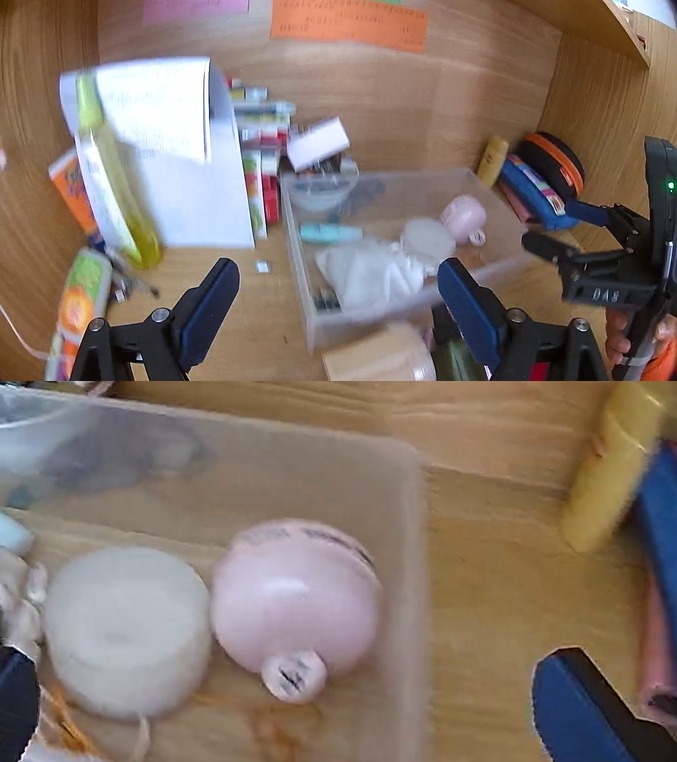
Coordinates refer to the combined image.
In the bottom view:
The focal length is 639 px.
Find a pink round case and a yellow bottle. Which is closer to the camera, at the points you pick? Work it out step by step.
Pink round case: pixel (293, 592), depth ≈ 21.3 cm
Yellow bottle: pixel (613, 458), depth ≈ 28.1 cm
Compare the depths: 21.3 < 28.1
Answer: pink round case
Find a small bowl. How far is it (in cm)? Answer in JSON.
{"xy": [5, 416], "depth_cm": 27.5}
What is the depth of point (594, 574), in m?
0.308
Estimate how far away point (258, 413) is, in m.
0.367
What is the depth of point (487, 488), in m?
0.357
